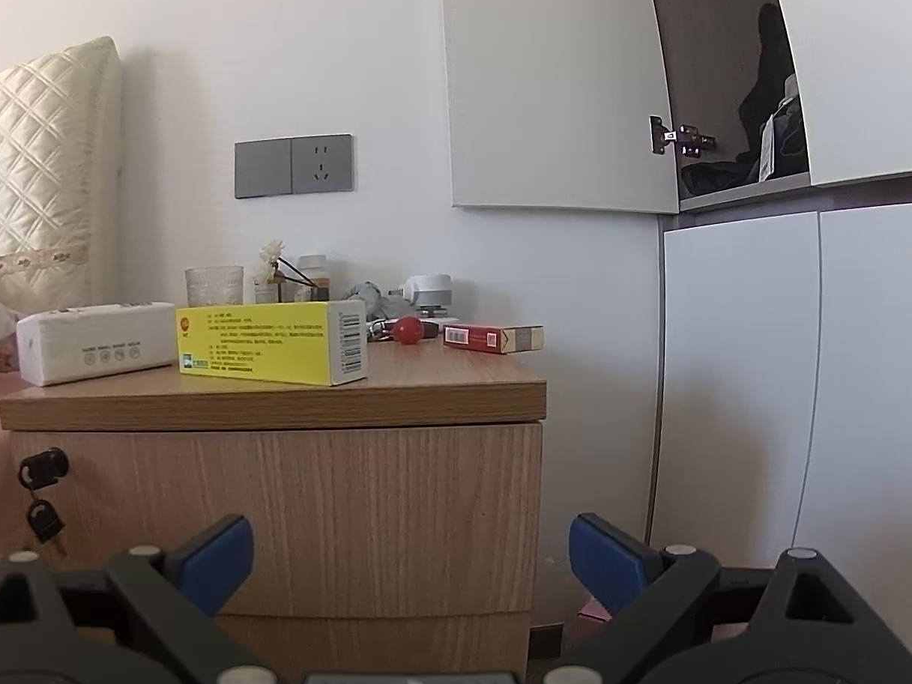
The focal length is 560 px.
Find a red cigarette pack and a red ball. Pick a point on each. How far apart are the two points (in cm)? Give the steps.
Red cigarette pack: pixel (458, 335), depth ≈ 51.0 cm
Red ball: pixel (408, 328), depth ≈ 56.4 cm
Difference in the image plane ≈ 4.8 cm
Depth difference = 56.4 - 51.0 = 5.4 cm
Total distance = √(difference in the image plane² + depth difference²) = √(4.8² + 5.4²) = 7.2 cm
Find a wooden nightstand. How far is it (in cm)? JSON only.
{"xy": [387, 494], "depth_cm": 35.3}
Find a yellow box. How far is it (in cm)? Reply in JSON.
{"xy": [254, 342], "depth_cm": 36.6}
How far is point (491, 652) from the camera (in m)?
0.378
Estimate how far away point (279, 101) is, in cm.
71.9
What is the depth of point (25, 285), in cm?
60.5
